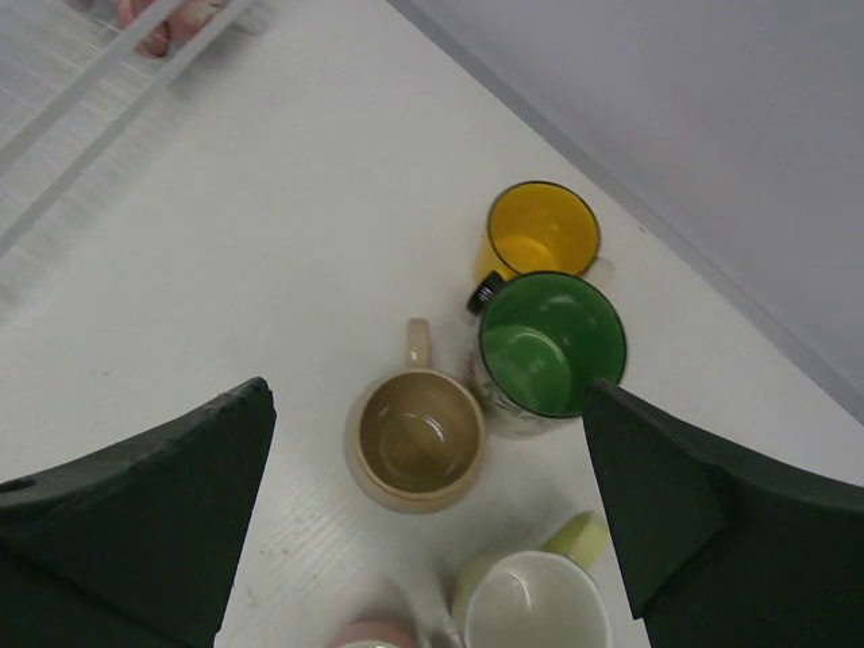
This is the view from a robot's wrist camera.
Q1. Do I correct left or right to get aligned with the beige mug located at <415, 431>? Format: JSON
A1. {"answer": "left"}

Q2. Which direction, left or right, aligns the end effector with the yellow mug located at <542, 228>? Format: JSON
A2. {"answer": "right"}

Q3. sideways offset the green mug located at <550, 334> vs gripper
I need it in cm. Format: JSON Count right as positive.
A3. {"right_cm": 10}

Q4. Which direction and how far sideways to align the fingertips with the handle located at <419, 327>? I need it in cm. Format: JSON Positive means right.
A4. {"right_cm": -1}

